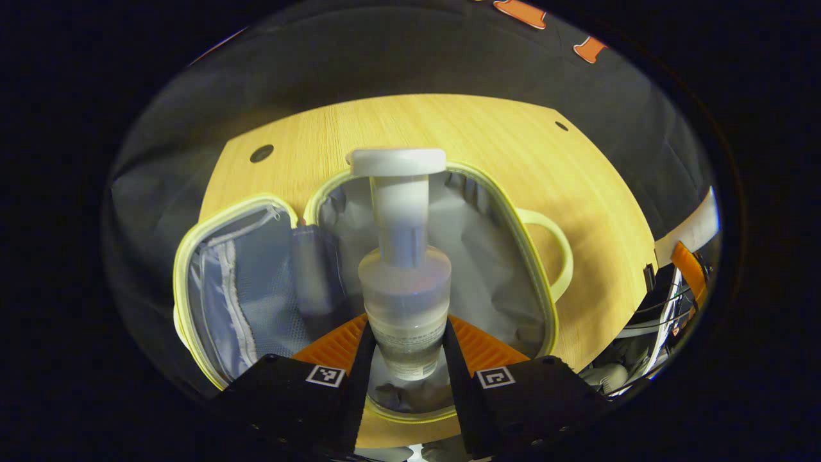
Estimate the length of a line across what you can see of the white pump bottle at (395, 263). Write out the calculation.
True span ≈ 4.5 cm
Opposite edges: (359, 266), (449, 261)
Span in pixels = √((449 - 359)² + (266 - 261)²) = 90 px
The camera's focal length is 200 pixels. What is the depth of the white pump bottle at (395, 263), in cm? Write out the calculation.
Depth = focal length × true span / span in pixels = 200 × 4.5 / 90 = 10.0 cm
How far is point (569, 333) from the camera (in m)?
0.213
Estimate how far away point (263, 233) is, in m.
0.208
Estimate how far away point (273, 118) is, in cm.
33.8
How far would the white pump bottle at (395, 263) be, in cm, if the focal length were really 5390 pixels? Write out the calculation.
Depth = focal length × true span / span in pixels = 5390 × 4.5 / 90 = 269.5 cm
